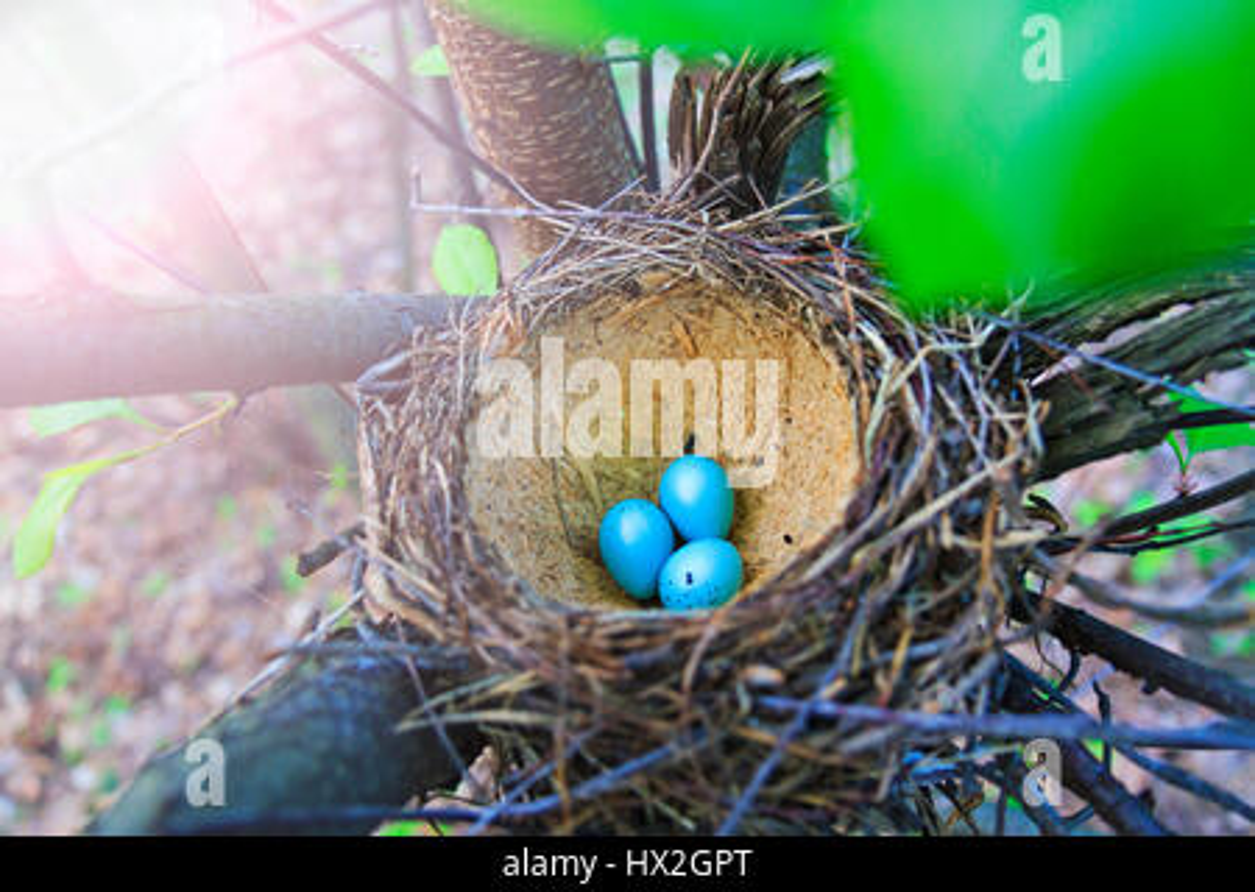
Could you estimate how far the nest rim at (787, 603) is from the camera? [centimeters] Answer: I'd estimate 24.0 cm.
Find the real distance, not the image one, between the speckled egg at (637, 544) and the nest rim at (787, 603). [centimeters] Answer: About 10.7 cm apart.
Estimate how far pixel (578, 525) lies from pixel (1075, 82) in the physical scene. [centimeters] Answer: Looks like 21.9 cm.
I'm trying to figure out if pixel (508, 341) or pixel (888, 132) is closer to the camera. Which? Answer: Pixel (888, 132), by the look of it.
what is distance between pixel (888, 132) and pixel (508, 341)
[centimeters] Answer: Looks like 15.7 cm.
Depth estimate for the speckled egg at (637, 544), please. [centimeters] Answer: Somewhere near 34.2 cm.
